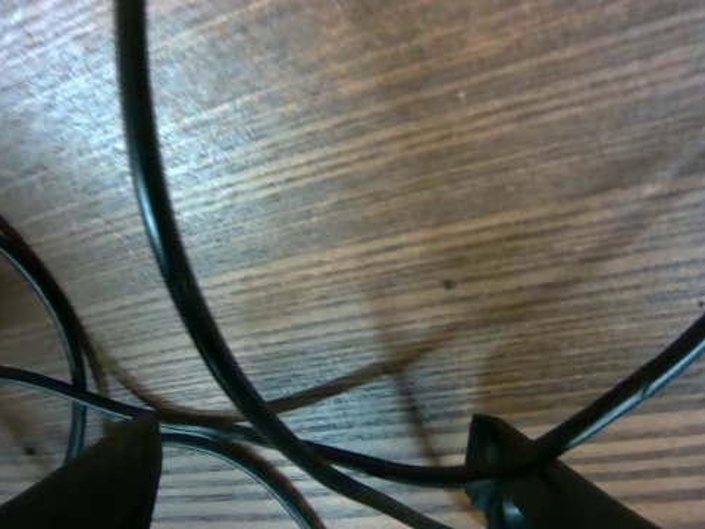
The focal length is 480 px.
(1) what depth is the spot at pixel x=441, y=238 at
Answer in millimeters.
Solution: ~93 mm
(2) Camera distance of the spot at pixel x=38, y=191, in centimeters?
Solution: ~10.5 cm
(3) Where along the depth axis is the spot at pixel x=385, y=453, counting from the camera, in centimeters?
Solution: ~11.1 cm
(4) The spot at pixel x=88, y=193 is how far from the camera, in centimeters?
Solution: ~10.3 cm
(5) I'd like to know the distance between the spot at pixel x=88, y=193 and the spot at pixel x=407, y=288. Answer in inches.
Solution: ~2.9 in
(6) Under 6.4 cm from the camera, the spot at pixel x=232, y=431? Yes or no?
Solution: no
